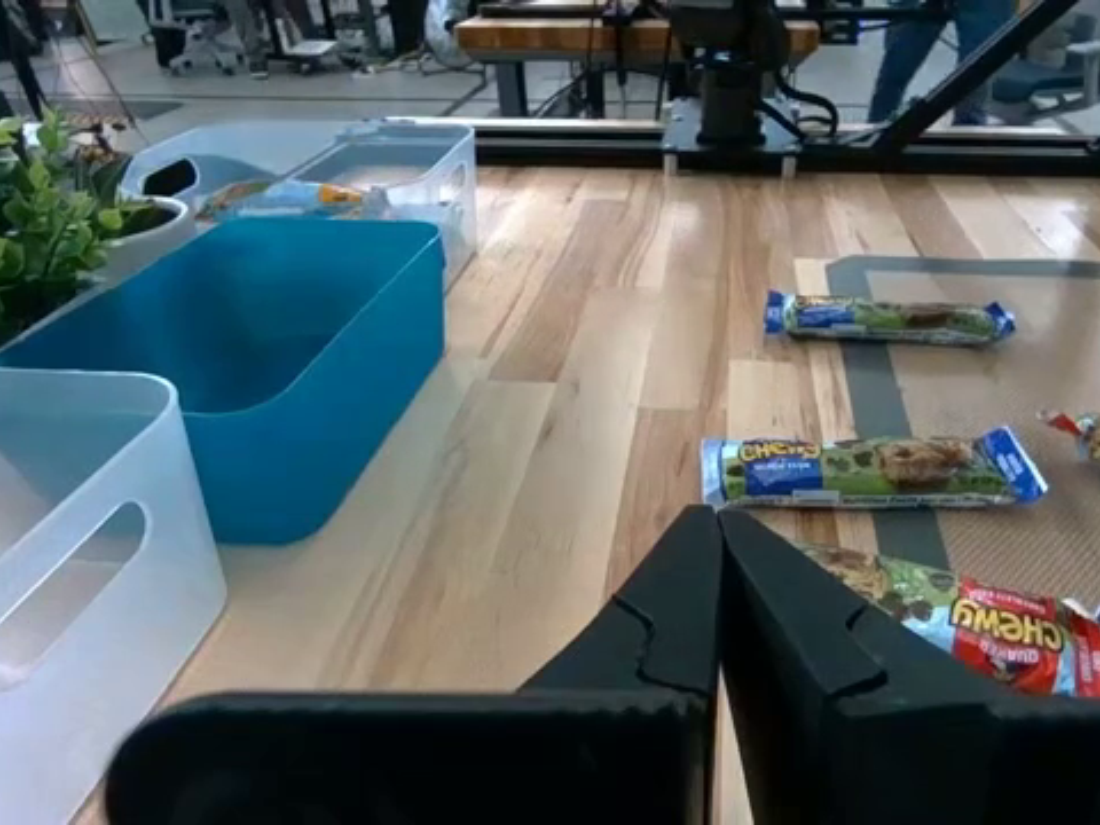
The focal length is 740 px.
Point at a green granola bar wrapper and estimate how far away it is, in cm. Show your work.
Location: (961, 324)
Edges: (766, 313), (1013, 326)
Size in pixels = √((1013 - 766)² + (326 - 313)²) = 247 px
True size ≈ 13.9 cm
Depth = focal length × true size / size in pixels = 740 × 13.9 / 247 = 41.6 cm
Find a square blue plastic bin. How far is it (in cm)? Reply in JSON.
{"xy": [283, 317], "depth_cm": 42.7}
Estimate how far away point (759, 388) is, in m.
0.39
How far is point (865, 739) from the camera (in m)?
0.05
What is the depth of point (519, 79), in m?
1.73
